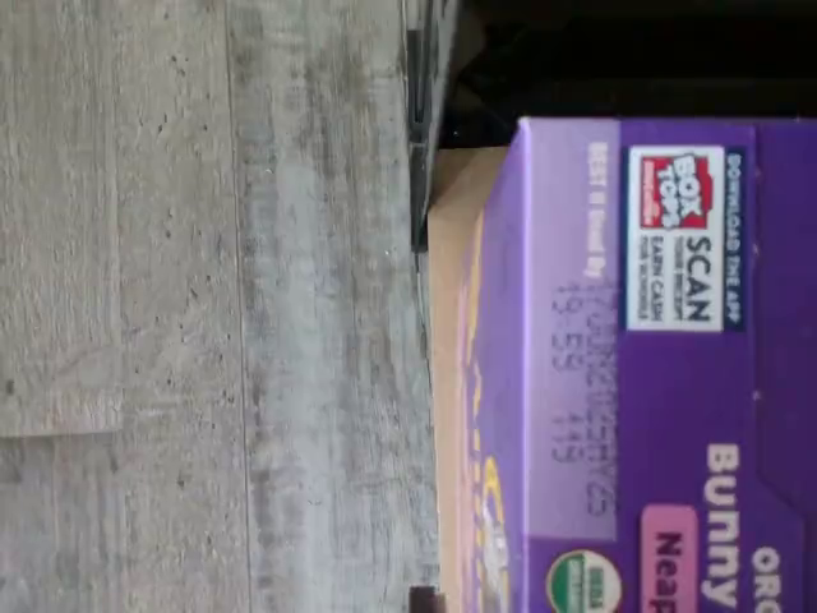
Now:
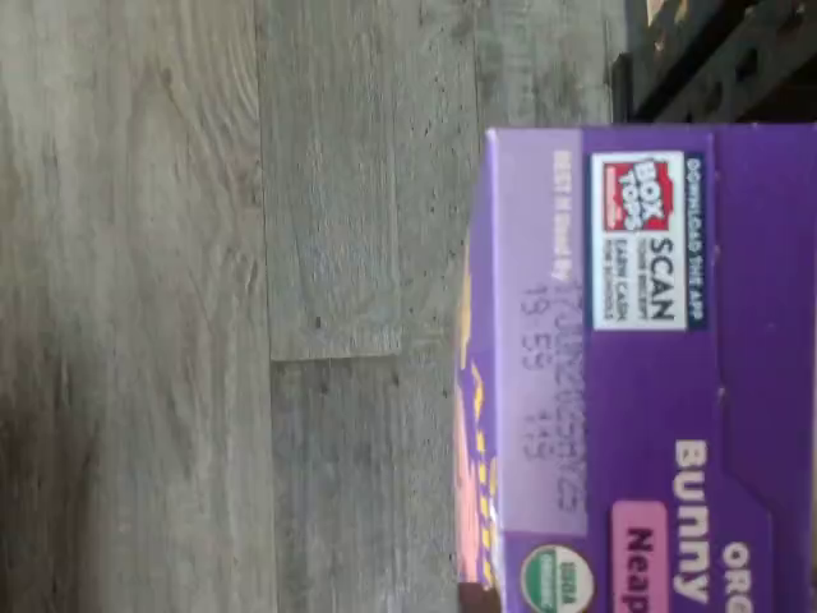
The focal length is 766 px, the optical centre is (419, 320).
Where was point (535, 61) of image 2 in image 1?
[308, 38]
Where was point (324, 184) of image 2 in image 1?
[20, 199]
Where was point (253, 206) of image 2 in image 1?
out of view
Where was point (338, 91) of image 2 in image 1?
[41, 73]
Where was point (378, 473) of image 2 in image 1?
[88, 590]
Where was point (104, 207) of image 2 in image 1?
out of view
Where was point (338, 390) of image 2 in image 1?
[36, 478]
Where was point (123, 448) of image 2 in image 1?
out of view
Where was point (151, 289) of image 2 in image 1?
out of view
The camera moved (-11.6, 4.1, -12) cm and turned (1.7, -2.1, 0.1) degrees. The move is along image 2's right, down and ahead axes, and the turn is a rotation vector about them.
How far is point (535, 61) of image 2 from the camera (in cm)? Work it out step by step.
Match in image 1: (308, 38)
Lens distortion: small
Without the rotation = (308, 38) rotated by (-1.7, 2.1, -0.1) degrees = (337, 65)
Disparity in x = 337 - 535 = -198 px
Pixels from centre = 337 - 419 = -82 px
Depth = (focal length · move right - pixels from centre · move ahead) / disparity = (766 · (-11.6) - (-82) · (-12)) / (-198) = (-8885.6 - 984) / (-198) = -9869.6 / (-198) = 49.8 cm
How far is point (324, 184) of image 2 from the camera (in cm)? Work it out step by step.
Match in image 1: (20, 199)
Lens distortion: small
Without the rotation = (20, 199) rotated by (-1.7, 2.1, -0.1) degrees = (56, 225)
Disparity in x = 56 - 324 = -268 px
Pixels from centre = 56 - 419 = -363 px
Depth = (focal length · move right - pixels from centre · move ahead) / disparity = (766 · (-11.6) - (-363) · (-12)) / (-268) = (-8885.6 - 4356) / (-268) = -13241.6 / (-268) = 49.4 cm
